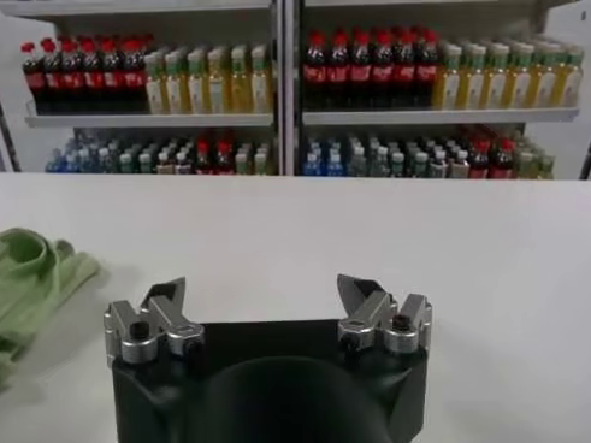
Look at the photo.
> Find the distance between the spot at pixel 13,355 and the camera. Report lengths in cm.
27.6 cm.
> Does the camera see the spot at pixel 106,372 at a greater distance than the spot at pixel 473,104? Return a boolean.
False
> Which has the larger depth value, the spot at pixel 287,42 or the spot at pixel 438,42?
The spot at pixel 438,42.
